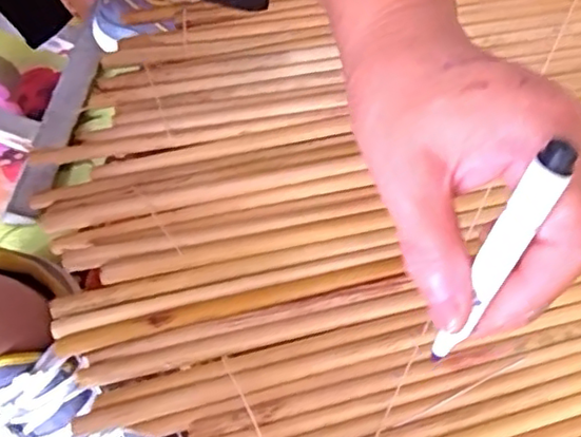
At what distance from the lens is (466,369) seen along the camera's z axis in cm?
26.8

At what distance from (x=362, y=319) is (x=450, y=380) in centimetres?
4.8

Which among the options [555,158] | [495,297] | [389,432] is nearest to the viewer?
[555,158]

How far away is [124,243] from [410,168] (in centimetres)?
15.9

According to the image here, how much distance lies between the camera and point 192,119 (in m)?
0.347

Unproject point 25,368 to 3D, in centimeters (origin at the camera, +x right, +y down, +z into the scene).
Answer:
(-16.2, 9.4, 43.7)

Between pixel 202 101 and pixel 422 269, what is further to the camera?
pixel 202 101

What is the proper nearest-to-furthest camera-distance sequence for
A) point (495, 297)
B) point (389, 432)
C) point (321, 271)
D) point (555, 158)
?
point (555, 158) → point (495, 297) → point (389, 432) → point (321, 271)

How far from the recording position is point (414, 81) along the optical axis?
208 mm

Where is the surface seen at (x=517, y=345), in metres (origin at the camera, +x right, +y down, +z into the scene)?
(0.103, 0.058, 0.275)

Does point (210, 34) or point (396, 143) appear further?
point (210, 34)

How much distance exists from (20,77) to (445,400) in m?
0.576

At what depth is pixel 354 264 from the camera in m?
0.301

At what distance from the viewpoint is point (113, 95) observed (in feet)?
1.177

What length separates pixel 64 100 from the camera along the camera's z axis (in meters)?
0.643

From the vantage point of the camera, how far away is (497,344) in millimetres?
275

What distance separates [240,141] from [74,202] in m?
0.085

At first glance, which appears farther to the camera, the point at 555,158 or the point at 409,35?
the point at 409,35

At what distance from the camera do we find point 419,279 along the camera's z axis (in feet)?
0.685

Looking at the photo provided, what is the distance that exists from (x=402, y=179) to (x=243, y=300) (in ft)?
0.392

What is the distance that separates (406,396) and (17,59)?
1.892 ft

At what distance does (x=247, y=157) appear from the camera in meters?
0.337

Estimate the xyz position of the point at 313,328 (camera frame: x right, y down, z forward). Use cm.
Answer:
(1.2, 5.0, 28.9)
